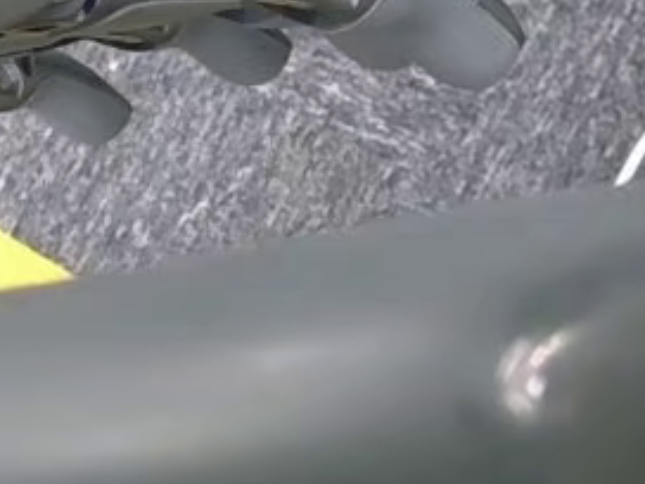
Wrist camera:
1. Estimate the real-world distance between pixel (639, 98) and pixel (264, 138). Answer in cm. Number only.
35.7
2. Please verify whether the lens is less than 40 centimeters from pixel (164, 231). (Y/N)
N
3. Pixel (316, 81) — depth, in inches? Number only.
39.6
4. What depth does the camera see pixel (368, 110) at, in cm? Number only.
100.7
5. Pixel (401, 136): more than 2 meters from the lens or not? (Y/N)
N
